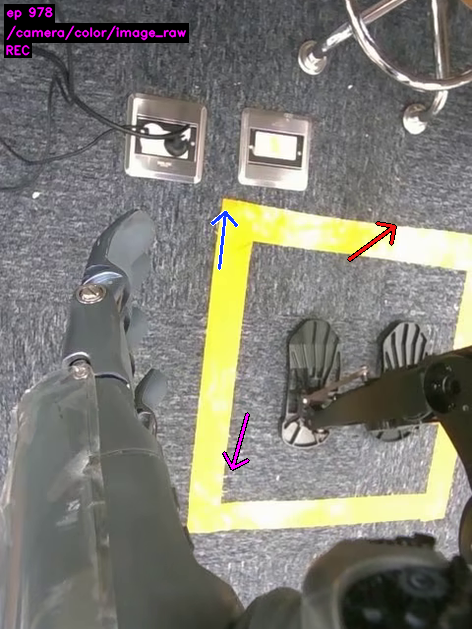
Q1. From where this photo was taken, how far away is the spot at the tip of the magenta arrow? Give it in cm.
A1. 76

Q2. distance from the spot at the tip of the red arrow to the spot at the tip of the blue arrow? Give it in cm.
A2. 31

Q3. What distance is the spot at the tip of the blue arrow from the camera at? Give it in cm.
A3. 70

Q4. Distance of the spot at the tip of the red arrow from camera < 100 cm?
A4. yes

